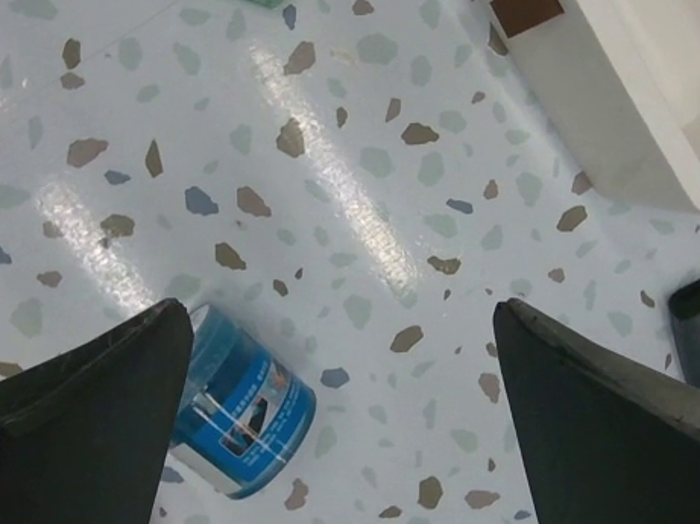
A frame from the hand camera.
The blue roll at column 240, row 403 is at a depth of 0.263 m.
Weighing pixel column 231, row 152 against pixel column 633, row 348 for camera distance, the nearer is pixel column 231, row 152.
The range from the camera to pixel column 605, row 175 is 0.328 m.
